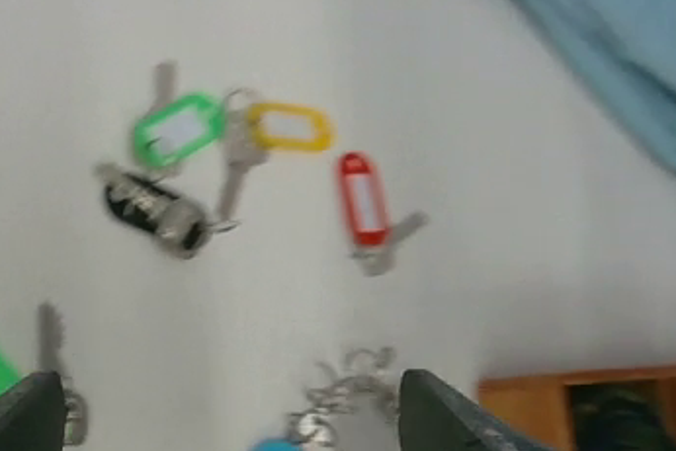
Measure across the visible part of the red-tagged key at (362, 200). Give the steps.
Actual size ≈ 4.9 cm
Opposite edges: (351, 152), (374, 247)
Size in the image = √((374 − 351)² + (247 − 152)²) = 98 px
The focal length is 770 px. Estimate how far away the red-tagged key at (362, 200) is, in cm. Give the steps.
Distance from the camera = focal length × actual size ÷ size in the image = 770 × 4.9 ÷ 98 = 38.5 cm
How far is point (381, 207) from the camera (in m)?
0.38
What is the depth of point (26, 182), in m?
0.29
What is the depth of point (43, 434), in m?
0.13
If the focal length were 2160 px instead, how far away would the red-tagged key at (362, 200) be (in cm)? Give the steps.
Distance from the camera = focal length × actual size ÷ size in the image = 2160 × 4.9 ÷ 98 = 108.0 cm
